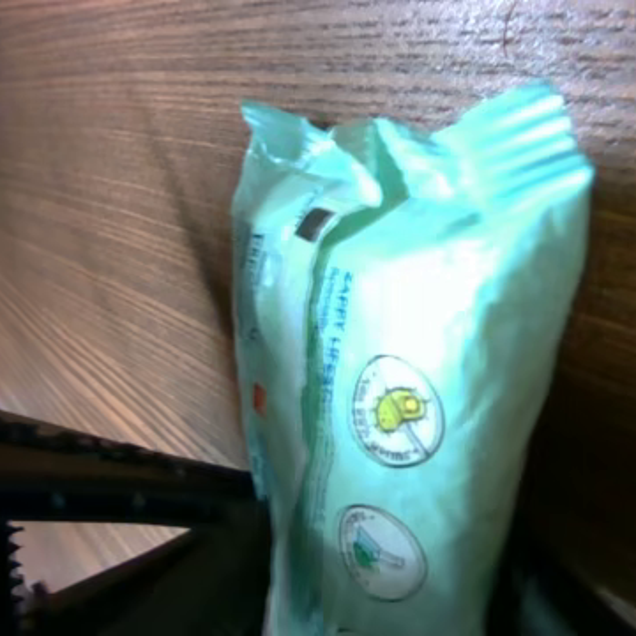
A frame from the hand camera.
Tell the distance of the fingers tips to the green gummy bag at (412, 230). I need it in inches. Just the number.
2.0
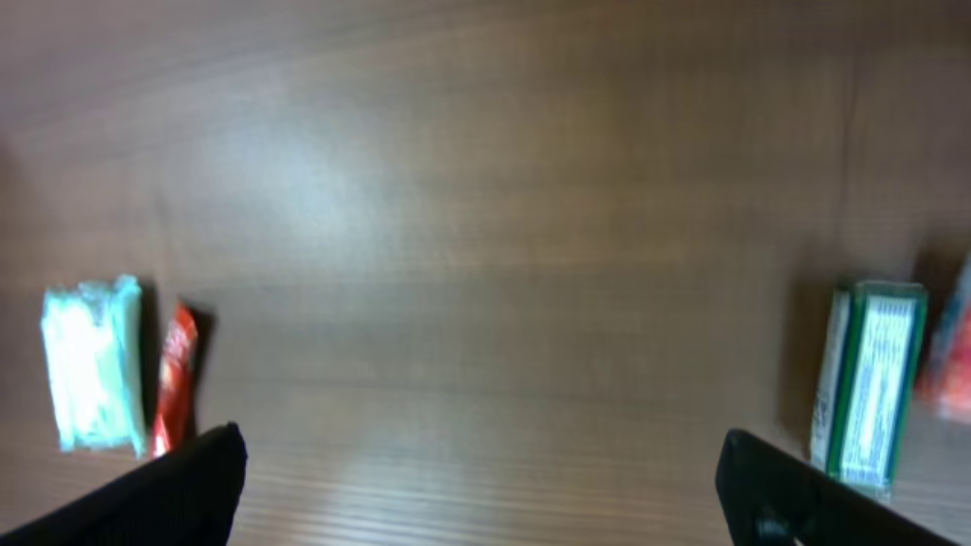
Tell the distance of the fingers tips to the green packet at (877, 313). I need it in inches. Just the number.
8.4
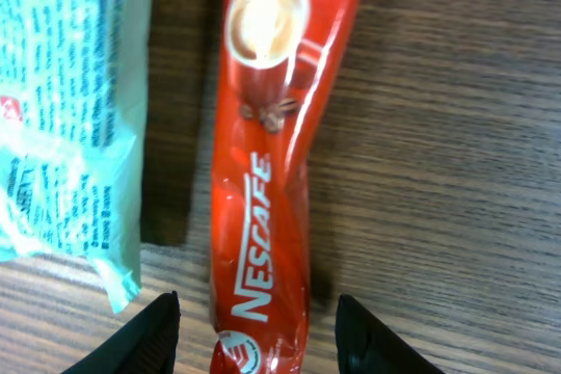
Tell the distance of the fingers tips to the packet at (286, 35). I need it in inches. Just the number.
2.8
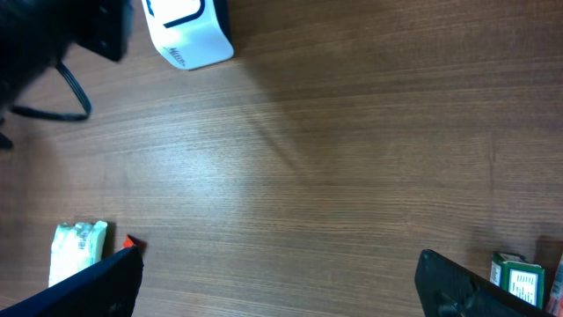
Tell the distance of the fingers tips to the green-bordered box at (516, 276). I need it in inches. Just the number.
9.4
